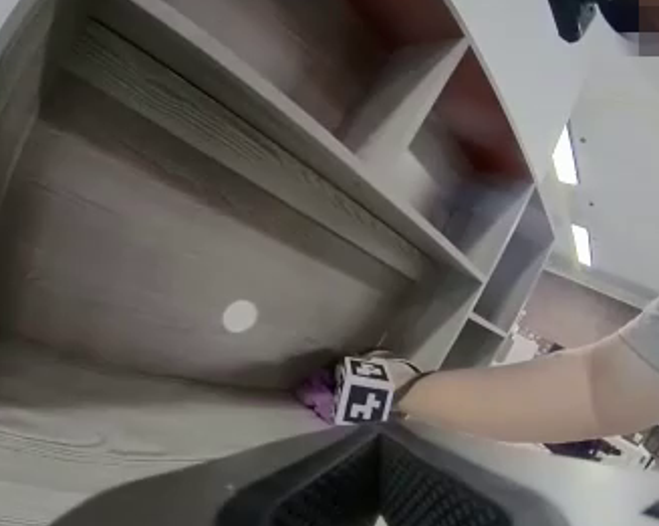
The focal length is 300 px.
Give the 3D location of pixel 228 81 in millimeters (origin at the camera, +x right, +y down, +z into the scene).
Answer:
(-78, -139, 212)

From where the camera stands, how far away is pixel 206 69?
20.8 centimetres

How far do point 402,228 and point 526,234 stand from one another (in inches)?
18.54

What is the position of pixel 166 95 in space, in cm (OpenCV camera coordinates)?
(-16.1, -16.4, 26.3)

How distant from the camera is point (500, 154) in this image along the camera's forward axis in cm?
46.2

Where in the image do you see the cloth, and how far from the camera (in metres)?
[309, 396], 0.492 metres

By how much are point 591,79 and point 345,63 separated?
230.1 cm

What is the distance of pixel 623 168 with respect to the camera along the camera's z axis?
6.296ft

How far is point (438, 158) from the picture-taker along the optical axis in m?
0.506

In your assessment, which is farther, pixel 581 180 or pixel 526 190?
pixel 581 180

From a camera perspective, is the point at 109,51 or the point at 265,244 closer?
the point at 109,51

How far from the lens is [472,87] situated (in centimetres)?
35.5

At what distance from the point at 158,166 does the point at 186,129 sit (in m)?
0.047

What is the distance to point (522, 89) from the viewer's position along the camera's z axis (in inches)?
22.79

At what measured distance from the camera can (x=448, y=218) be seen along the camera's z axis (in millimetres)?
574

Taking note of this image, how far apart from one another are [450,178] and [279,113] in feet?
1.358

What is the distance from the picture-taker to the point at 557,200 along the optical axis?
10.093ft

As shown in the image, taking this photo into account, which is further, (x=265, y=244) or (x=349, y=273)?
(x=349, y=273)
